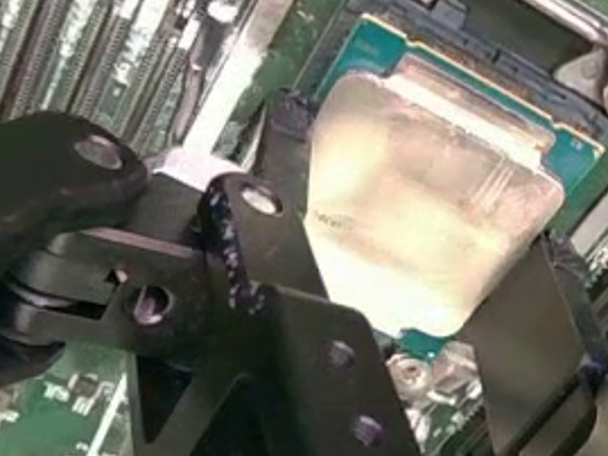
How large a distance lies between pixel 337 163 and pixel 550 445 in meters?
0.054

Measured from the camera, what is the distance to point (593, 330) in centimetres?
13.1

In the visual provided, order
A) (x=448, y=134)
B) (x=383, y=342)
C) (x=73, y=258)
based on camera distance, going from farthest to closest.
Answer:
(x=383, y=342) > (x=448, y=134) > (x=73, y=258)

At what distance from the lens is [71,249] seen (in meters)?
0.098

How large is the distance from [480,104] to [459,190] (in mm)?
14

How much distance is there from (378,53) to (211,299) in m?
0.053

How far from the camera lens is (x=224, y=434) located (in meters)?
0.090

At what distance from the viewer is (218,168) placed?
0.417 feet

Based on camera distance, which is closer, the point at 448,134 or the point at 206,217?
the point at 206,217

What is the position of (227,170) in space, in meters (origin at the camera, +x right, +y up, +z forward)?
(-0.011, 0.008, 0.127)

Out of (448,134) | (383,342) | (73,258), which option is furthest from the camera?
(383,342)

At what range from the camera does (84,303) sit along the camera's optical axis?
104 millimetres

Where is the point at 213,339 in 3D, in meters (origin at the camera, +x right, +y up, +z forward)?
(-0.010, -0.012, 0.099)

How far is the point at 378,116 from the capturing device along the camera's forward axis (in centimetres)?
13.8

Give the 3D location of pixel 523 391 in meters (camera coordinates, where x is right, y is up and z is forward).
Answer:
(0.033, -0.025, 0.134)

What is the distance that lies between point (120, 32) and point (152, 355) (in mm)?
65

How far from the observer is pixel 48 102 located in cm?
15.7

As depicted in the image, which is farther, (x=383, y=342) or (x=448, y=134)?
(x=383, y=342)

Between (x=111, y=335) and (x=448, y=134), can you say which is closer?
(x=111, y=335)

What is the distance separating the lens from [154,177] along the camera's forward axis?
0.120 metres

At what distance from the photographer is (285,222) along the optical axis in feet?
0.368

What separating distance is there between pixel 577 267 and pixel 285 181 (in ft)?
0.171

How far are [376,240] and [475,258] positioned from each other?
17 mm
